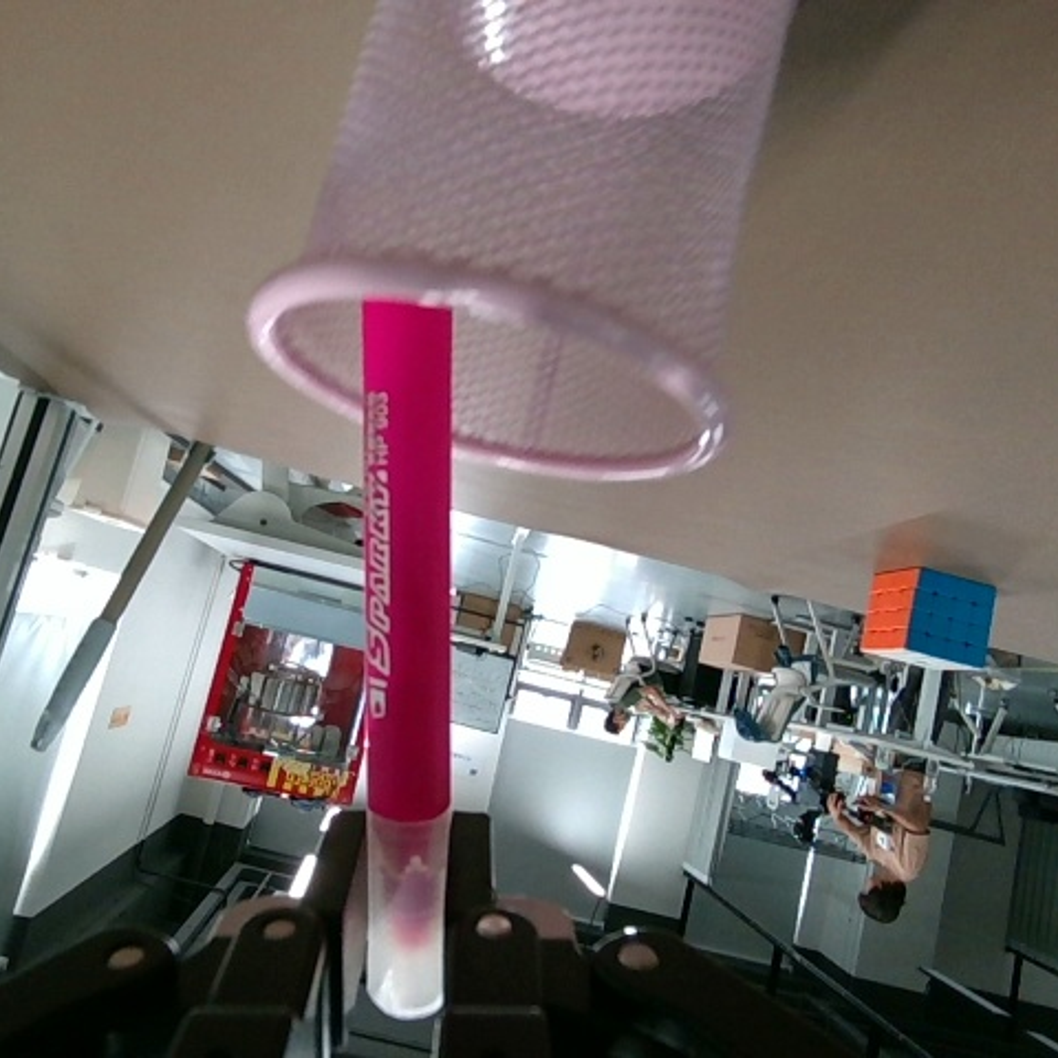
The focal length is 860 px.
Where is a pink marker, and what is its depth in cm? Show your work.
Location: (406, 660)
Opposite edges: (364, 660), (450, 660)
Apparent span = 450 - 364 = 86 px
True span ≈ 1.4 cm
Distance from the camera = focal length * true span / apparent span = 860 * 1.4 / 86 = 14.0 cm
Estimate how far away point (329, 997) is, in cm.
12.3
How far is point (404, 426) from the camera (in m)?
0.126
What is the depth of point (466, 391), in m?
0.196
